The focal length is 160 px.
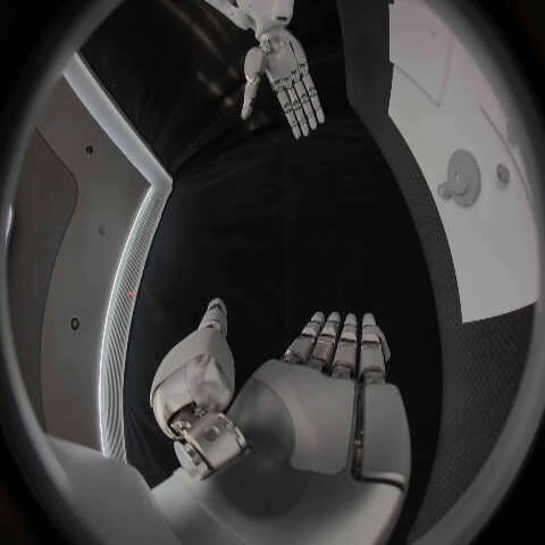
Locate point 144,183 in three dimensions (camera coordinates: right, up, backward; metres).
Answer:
(-1.550, 0.838, -1.309)

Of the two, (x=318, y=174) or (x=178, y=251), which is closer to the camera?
(x=318, y=174)

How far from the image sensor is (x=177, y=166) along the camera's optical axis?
60.11 inches

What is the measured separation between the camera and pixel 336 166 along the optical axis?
2.148 ft

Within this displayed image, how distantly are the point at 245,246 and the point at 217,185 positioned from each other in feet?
2.027

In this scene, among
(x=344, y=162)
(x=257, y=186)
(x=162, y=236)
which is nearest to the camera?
(x=344, y=162)

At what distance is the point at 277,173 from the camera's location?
82.5cm

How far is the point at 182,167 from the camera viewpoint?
5.030 feet

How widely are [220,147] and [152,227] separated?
1.128m

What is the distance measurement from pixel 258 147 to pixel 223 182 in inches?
13.31

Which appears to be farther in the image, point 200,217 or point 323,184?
point 200,217

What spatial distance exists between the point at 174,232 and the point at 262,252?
104.2cm

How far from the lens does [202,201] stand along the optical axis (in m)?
1.124

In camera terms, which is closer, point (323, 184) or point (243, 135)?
point (323, 184)

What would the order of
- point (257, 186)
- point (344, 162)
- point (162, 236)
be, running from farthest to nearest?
point (162, 236) → point (257, 186) → point (344, 162)

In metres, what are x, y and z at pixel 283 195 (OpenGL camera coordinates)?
(0.038, 0.315, -0.760)

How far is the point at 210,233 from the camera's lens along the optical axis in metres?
0.953

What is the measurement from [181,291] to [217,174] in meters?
0.803

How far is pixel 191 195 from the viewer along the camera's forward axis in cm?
126.2

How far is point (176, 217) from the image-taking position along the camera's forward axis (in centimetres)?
129.5

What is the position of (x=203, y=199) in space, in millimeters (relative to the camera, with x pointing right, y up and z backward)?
(-588, 475, -1124)

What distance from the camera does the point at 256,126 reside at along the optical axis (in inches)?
38.63

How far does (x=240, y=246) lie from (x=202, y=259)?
30.5cm
